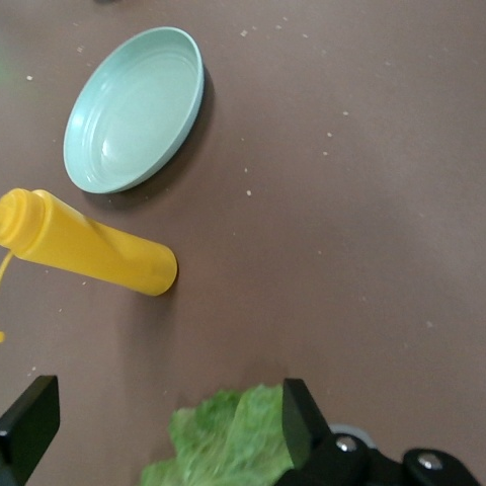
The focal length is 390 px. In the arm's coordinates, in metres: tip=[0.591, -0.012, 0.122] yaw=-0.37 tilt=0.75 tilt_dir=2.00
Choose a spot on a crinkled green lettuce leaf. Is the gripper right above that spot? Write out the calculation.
Crinkled green lettuce leaf: pixel (228, 439)
Where the gripper would land: (274, 389)
Error right in the image ≈ -0.033 m
Error up in the image ≈ -0.030 m
Image right, in the arm's axes = (cos(yaw), sin(yaw)) = (cos(-0.37), sin(-0.37)) = (0.932, -0.362)
Image up, in the arm's axes = (-sin(yaw), cos(yaw)) = (0.362, 0.932)
Move = error right × image right + error up × image up = -0.033 × (0.932, -0.362) + (-0.030) × (0.362, 0.932) = (-0.042, -0.016) m
Target = tip + move = (0.591, -0.012) + (-0.042, -0.016) = (0.549, -0.028) m
Distance to move = √((-0.042)² + (-0.016)²) = 0.045 m
Lined up (within 0.02 m)? 0.045 ≥ 0.02, so no
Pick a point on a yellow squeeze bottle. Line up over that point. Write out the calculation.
Yellow squeeze bottle: pixel (41, 230)
Where the gripper would land: (274, 389)
Error right in the image ≈ -0.093 m
Error up in the image ≈ 0.091 m
Image right, in the arm's axes = (cos(yaw), sin(yaw)) = (cos(-0.37), sin(-0.37)) = (0.932, -0.362)
Image up, in the arm's axes = (-sin(yaw), cos(yaw)) = (0.362, 0.932)
Move = error right × image right + error up × image up = -0.093 × (0.932, -0.362) + 0.091 × (0.362, 0.932) = (-0.054, 0.118) m
Target = tip + move = (0.591, -0.012) + (-0.054, 0.118) = (0.537, 0.106) m
Distance to move = √((-0.054)² + 0.118²) = 0.130 m
Lined up to begin with (within 0.02 m)? 0.130 ≥ 0.02, so no
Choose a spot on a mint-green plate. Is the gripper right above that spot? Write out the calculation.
Mint-green plate: pixel (133, 115)
Where the gripper would land: (274, 389)
Error right in the image ≈ -0.153 m
Error up in the image ≈ 0.294 m
Image right, in the arm's axes = (cos(yaw), sin(yaw)) = (cos(-0.37), sin(-0.37)) = (0.932, -0.362)
Image up, in the arm's axes = (-sin(yaw), cos(yaw)) = (0.362, 0.932)
Move = error right × image right + error up × image up = -0.153 × (0.932, -0.362) + 0.294 × (0.362, 0.932) = (-0.036, 0.329) m
Target = tip + move = (0.591, -0.012) + (-0.036, 0.329) = (0.555, 0.317) m
Distance to move = √((-0.036)² + 0.329²) = 0.331 m
Lined up (within 0.02 m)? 0.331 ≥ 0.02, so no
